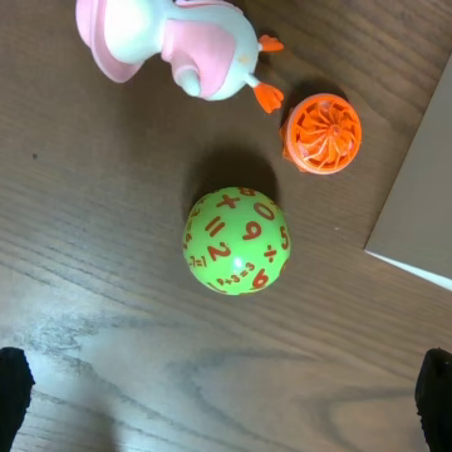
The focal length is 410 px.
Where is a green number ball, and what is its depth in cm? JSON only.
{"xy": [237, 239], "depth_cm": 22.1}
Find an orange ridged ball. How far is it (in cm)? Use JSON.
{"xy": [323, 131], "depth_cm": 26.3}
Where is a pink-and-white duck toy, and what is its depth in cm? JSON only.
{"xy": [170, 44], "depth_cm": 22.3}
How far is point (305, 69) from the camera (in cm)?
28.3
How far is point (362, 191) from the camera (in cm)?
30.3
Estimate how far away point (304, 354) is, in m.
0.309
